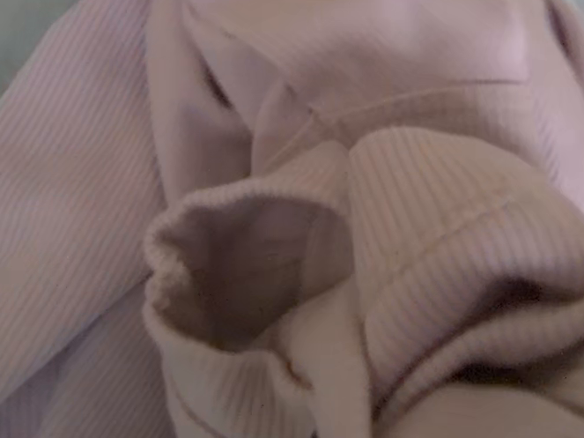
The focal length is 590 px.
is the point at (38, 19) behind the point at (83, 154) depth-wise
Yep.
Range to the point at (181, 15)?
About 132 millimetres.
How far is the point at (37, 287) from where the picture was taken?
About 127 millimetres.
